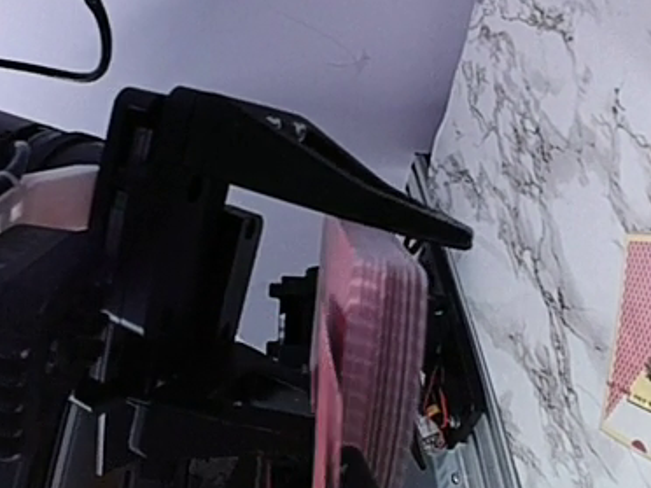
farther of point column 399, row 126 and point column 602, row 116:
point column 399, row 126
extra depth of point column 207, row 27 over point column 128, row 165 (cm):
38.2
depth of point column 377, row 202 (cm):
15.4
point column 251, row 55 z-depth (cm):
56.8
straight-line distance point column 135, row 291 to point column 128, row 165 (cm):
3.5
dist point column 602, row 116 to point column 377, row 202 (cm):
21.0
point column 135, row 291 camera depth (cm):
16.0
